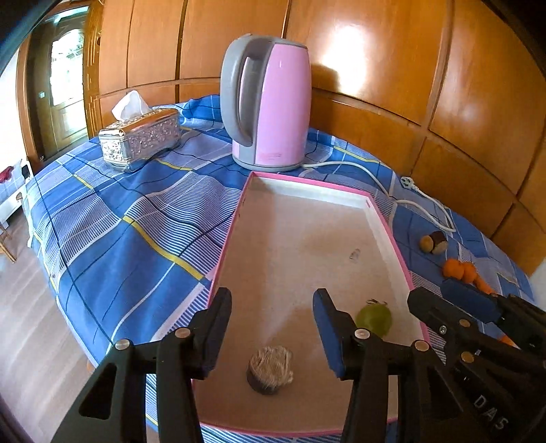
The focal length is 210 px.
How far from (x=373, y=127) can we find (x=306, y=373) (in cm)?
51.1

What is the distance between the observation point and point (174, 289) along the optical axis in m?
0.171

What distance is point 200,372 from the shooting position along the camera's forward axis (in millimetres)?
61

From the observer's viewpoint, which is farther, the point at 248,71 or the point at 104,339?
the point at 248,71

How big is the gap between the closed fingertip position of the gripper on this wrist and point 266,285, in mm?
61

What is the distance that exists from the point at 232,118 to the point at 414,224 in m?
0.338

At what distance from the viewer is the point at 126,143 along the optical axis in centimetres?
29.3

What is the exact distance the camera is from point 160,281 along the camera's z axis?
17.5 centimetres

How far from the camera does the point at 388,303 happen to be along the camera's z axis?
190mm

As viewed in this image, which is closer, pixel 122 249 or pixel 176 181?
pixel 122 249

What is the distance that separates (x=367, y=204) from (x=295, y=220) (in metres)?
0.121

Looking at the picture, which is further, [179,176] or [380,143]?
[380,143]

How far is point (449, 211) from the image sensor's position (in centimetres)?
39.4

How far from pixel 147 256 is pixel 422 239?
15.01 inches

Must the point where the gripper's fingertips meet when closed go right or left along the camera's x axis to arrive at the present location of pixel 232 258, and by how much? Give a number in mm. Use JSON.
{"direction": "left", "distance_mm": 38}

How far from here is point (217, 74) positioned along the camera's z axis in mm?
474

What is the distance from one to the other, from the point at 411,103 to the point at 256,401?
1.914 feet

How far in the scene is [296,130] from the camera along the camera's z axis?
1.061 feet

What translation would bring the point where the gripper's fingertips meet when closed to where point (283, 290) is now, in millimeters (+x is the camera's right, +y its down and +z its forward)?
(11, 14, 59)

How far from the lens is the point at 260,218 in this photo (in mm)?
258

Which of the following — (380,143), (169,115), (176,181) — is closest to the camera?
(176,181)

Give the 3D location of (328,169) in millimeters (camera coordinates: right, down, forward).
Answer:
(114, -133, 389)

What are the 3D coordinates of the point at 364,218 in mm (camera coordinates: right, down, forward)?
(141, -29, 292)

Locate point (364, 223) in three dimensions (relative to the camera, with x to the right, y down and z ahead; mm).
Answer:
(135, -20, 283)

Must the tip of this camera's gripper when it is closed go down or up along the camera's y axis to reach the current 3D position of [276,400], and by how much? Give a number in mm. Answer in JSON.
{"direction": "down", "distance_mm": 82}

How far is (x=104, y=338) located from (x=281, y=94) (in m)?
0.378

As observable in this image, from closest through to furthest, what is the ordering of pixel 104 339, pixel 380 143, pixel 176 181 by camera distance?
pixel 104 339, pixel 176 181, pixel 380 143
